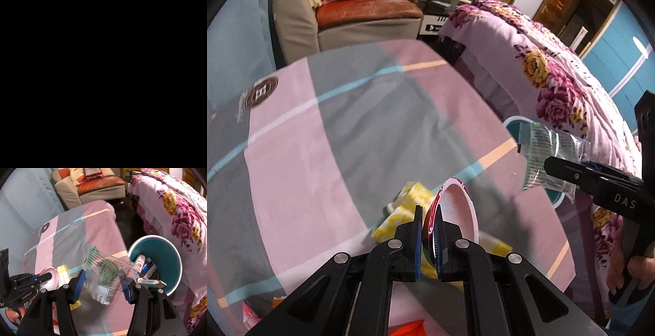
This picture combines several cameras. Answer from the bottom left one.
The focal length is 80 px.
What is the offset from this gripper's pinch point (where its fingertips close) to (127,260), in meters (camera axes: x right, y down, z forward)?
(0.064, -0.014, 0.068)

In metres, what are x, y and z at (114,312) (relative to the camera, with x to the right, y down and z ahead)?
(0.030, 0.145, 0.146)

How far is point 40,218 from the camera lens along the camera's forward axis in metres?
0.517

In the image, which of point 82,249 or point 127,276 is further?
point 82,249

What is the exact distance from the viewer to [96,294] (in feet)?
0.325

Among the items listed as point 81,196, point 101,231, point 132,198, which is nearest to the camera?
point 101,231

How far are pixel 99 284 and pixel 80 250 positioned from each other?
0.536 feet

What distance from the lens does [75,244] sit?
25.8 cm

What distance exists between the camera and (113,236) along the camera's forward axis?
23.7 cm

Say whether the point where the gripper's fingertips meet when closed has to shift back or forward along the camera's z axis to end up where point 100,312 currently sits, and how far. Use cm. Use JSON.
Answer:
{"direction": "forward", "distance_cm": 2.3}

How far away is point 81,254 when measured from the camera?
235mm

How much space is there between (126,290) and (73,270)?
17.6cm

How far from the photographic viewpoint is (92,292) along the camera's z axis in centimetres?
10.5

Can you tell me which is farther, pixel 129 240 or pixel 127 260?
pixel 129 240

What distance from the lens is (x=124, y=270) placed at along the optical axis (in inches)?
3.25

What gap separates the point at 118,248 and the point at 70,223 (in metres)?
0.240

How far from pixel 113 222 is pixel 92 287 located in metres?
0.232

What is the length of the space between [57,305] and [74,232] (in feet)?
0.895

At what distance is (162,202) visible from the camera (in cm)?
25.5

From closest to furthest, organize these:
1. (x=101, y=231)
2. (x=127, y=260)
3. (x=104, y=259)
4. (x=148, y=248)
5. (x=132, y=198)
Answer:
1. (x=104, y=259)
2. (x=127, y=260)
3. (x=101, y=231)
4. (x=148, y=248)
5. (x=132, y=198)

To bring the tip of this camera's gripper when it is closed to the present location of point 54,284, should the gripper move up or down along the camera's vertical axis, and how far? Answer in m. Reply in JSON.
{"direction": "down", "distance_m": 0.047}

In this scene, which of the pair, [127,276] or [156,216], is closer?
[127,276]

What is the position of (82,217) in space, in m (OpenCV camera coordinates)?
(-0.086, -0.145, 0.313)

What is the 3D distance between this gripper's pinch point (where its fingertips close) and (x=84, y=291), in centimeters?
9.9

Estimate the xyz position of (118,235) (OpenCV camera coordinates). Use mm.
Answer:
(48, -48, 236)

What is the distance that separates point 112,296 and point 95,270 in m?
0.042

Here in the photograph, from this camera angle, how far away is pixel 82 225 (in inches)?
11.40
